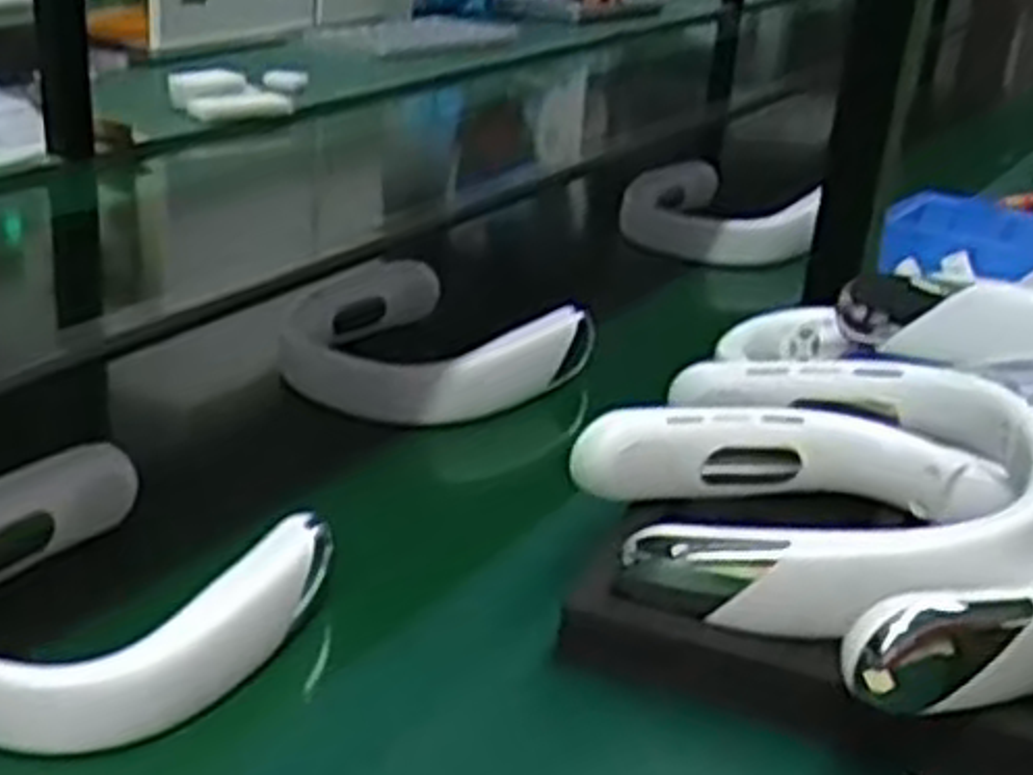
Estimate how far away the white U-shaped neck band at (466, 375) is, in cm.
98.0
